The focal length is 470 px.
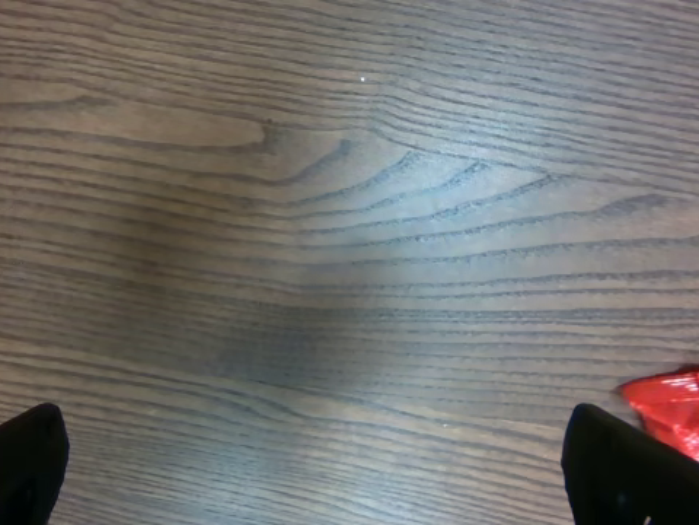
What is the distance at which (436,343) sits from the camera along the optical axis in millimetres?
233

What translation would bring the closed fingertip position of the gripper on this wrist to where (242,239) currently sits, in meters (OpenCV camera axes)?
(-0.041, -0.045, 0.125)

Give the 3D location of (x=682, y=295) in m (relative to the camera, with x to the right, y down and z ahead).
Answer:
(0.158, 0.016, 0.238)

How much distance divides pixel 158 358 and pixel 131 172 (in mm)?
90

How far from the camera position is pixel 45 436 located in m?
0.084

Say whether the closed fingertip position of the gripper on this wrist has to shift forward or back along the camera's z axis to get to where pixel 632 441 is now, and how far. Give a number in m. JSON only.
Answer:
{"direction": "back", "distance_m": 0.018}

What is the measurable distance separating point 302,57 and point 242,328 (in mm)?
129

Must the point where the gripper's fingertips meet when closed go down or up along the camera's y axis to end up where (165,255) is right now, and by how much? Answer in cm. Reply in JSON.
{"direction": "up", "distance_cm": 3.7}

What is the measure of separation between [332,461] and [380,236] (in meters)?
0.115

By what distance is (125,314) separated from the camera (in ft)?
0.724

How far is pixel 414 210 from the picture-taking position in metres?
0.224

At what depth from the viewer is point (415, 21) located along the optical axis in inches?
8.38

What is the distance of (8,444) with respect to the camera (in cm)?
7.3

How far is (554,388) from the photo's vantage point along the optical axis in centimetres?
24.0

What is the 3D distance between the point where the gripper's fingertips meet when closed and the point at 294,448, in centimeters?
15.4

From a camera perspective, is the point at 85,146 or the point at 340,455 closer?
the point at 85,146

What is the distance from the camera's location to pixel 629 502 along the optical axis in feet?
0.237

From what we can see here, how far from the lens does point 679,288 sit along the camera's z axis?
0.238 metres

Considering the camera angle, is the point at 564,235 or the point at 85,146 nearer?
the point at 85,146

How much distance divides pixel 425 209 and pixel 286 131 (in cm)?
7.4

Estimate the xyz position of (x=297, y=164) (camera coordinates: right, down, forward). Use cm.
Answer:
(-2.4, -4.5, 21.7)

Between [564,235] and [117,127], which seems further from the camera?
[564,235]

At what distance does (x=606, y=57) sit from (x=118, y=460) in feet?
0.990

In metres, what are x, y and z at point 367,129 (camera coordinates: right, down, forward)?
(0.008, -0.061, 0.217)
